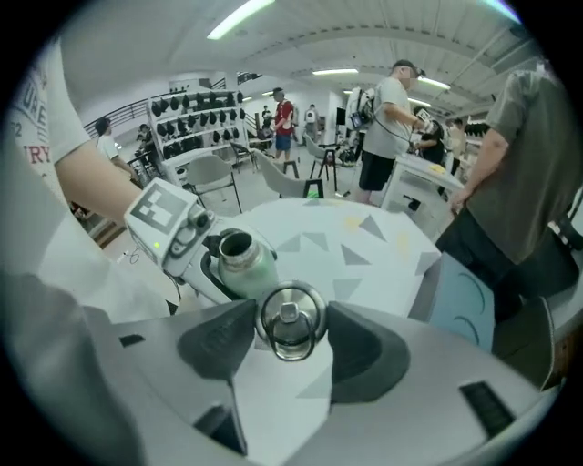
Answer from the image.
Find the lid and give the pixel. <290, 321>
